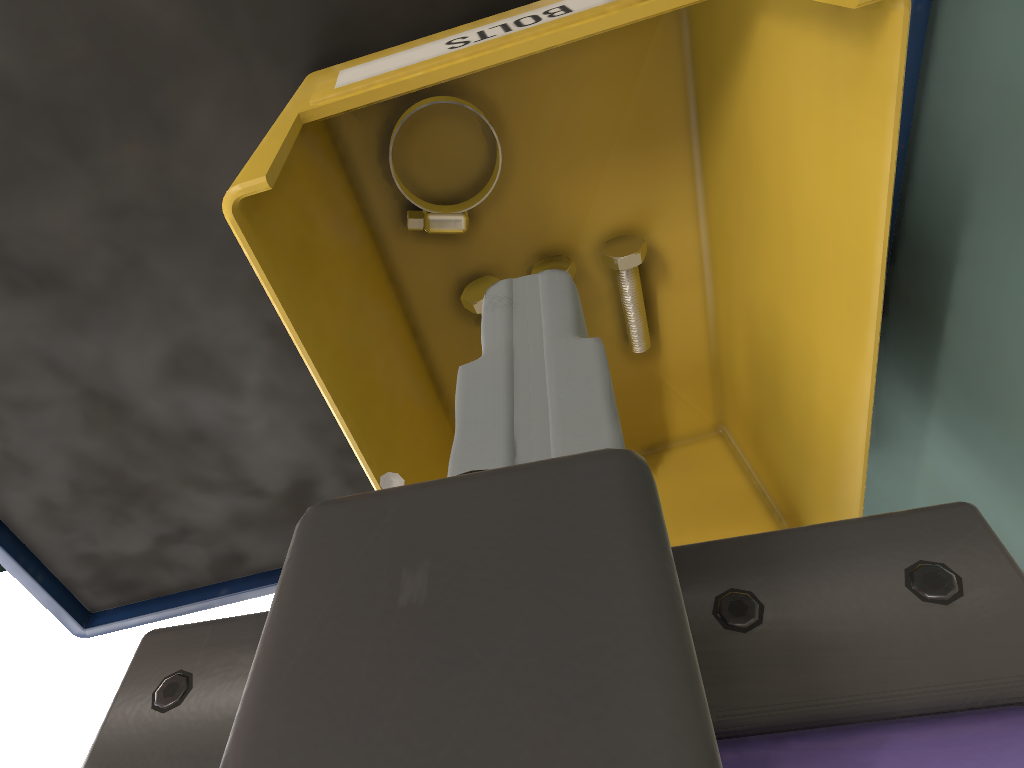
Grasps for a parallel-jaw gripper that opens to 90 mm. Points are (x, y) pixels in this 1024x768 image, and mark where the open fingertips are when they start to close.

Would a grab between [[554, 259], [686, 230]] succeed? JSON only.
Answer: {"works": false, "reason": "blocked"}

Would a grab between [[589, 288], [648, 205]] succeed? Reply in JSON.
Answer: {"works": false, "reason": "blocked"}

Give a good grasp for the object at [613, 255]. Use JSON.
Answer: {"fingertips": [[610, 200], [624, 291]]}

